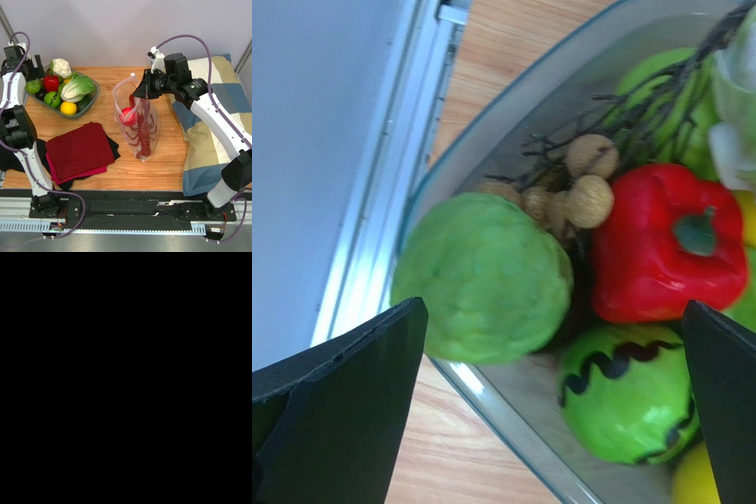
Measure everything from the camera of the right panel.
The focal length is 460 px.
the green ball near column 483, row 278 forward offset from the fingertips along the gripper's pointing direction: 21 mm
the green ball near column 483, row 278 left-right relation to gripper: Left
